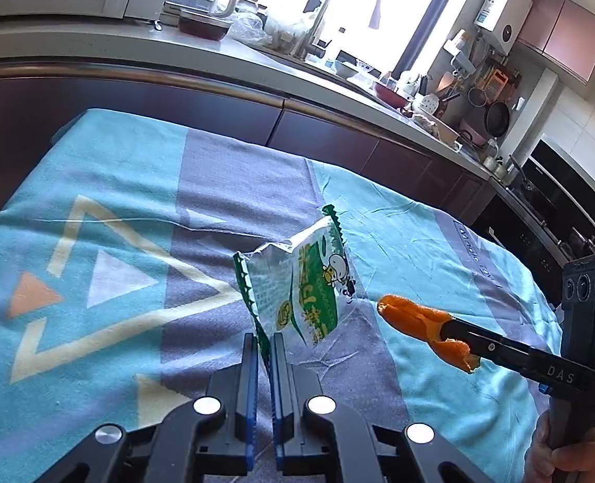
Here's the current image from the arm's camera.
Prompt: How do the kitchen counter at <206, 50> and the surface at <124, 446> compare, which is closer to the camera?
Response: surface at <124, 446>

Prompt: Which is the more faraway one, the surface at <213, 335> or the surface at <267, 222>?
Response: surface at <267, 222>

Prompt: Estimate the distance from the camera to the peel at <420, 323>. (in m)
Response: 0.196

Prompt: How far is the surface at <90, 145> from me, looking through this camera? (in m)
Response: 0.250

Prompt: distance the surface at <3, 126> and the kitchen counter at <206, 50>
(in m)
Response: 0.363

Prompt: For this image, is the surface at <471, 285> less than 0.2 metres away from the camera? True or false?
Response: False.

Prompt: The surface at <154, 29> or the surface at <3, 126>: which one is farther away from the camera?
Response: surface at <154, 29>

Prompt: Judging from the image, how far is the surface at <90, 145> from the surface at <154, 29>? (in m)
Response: 0.440

